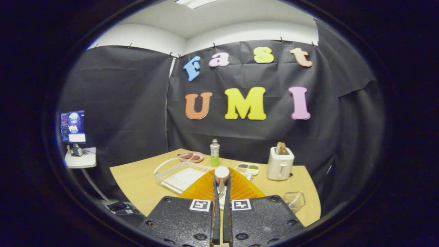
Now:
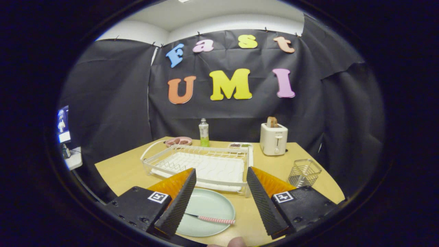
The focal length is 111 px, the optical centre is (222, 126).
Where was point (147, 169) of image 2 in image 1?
[158, 180]
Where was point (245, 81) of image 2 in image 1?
[260, 101]
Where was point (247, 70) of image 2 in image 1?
[263, 89]
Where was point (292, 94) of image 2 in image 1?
[307, 116]
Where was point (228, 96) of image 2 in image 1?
[242, 116]
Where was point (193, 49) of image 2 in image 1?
[209, 63]
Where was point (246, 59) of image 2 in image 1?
[262, 76]
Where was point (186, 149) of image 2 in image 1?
[195, 167]
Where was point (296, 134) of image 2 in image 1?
[307, 156]
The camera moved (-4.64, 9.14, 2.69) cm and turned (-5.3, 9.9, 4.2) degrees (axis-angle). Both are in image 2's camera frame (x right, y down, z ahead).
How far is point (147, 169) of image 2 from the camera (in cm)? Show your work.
Same point in image 1: (158, 180)
Lens distortion: too large to triangulate
Depth by eye ~ 35.7 cm
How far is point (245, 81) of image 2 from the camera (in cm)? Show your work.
Same point in image 1: (260, 101)
Lens distortion: too large to triangulate
Depth by eye ~ 84.2 cm
